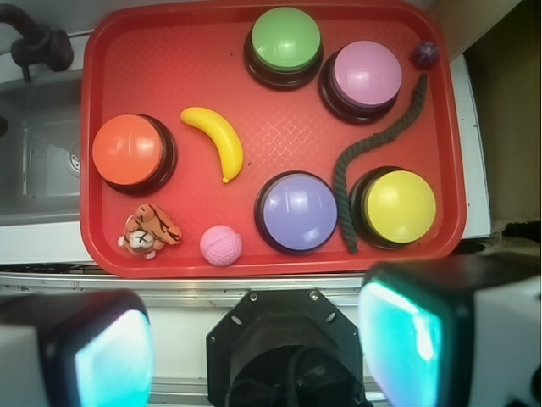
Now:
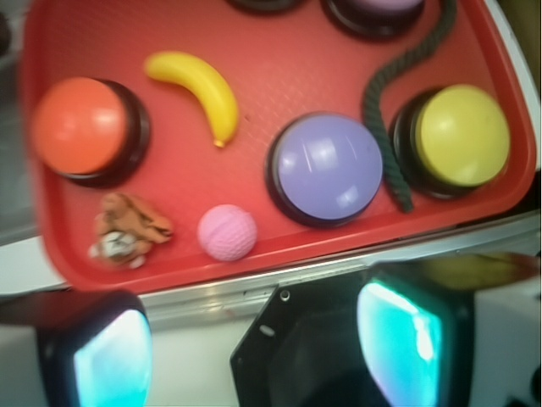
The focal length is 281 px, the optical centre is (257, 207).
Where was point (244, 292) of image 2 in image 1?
[225, 290]
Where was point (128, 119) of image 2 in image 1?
[163, 150]
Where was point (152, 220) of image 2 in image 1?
[168, 227]
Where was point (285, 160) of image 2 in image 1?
[271, 200]
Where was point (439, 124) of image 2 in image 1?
[382, 195]
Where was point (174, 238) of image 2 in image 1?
[181, 242]
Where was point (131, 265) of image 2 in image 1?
[146, 257]
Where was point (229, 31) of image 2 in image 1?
[247, 97]
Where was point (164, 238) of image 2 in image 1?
[175, 242]
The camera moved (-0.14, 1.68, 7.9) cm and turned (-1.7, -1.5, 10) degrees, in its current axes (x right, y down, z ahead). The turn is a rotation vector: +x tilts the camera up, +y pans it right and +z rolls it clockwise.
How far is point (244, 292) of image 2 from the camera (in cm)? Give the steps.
In image 1: (225, 290)
Lens distortion: small
Without the rotation = (225, 290) rotated by (1.7, 1.5, -10) degrees = (247, 284)
Parallax in y = 284 − 292 = -8 px, too small to triangulate
Estimated depth ≈ 20.8 cm
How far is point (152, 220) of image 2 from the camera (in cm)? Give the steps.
In image 1: (168, 227)
Lens distortion: small
Without the rotation = (168, 227) rotated by (1.7, 1.5, -10) degrees = (180, 233)
Parallax in x = 180 − 152 = 28 px
Pixels from centre = 180 − 257 = -77 px
Depth = (focal length × move right − pixels from centre × move ahead) ÷ parallax = (281 × (-0.14) − (-77) × 7.9) ÷ 28 = (-39.34 − (-608.3)) ÷ 28 = 568.96 ÷ 28 = 20.3 cm
